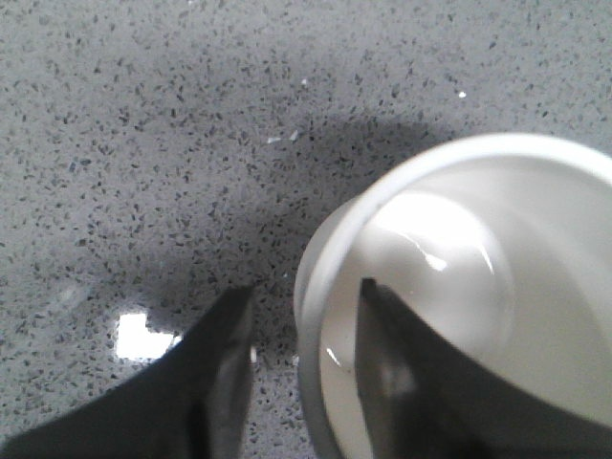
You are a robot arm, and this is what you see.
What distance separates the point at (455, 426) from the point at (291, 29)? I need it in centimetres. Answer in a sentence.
The distance separating the point at (455, 426) and the point at (291, 29) is roughly 15.9cm.

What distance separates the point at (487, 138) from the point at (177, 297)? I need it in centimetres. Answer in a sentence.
The distance separating the point at (487, 138) and the point at (177, 297) is roughly 12.6cm.

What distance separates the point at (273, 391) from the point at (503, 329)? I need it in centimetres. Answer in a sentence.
The distance separating the point at (273, 391) and the point at (503, 329) is roughly 9.3cm.

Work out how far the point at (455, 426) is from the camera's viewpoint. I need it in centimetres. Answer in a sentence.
From the lens, the point at (455, 426) is about 6.6cm away.

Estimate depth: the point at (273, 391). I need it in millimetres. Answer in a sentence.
Along the camera's viewing axis, the point at (273, 391) is 179mm out.

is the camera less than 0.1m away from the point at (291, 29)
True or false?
False.

